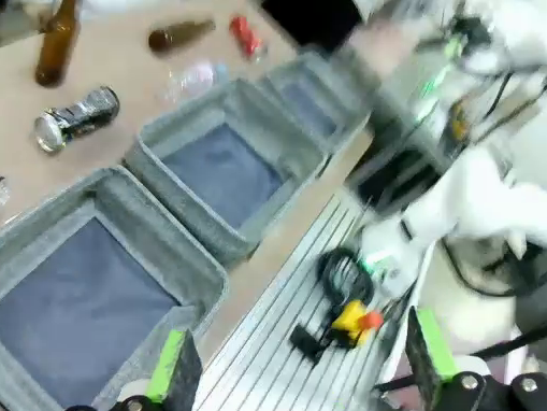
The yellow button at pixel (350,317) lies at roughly 32 inches from the camera.
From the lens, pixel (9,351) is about 13 inches away.
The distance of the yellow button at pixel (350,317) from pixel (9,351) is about 26 inches.
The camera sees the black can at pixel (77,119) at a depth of 19 inches.
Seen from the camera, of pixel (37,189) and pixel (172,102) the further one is pixel (172,102).
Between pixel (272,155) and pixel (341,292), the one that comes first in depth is pixel (272,155).
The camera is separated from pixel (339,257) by 36 inches.
